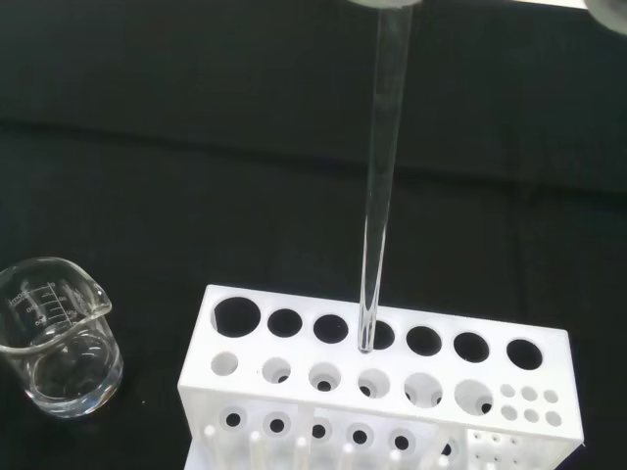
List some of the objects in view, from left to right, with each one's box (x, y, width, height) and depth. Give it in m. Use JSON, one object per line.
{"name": "glass beaker", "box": [0, 258, 122, 160], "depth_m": 0.426}
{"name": "white test tube rack", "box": [178, 286, 405, 184], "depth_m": 0.347}

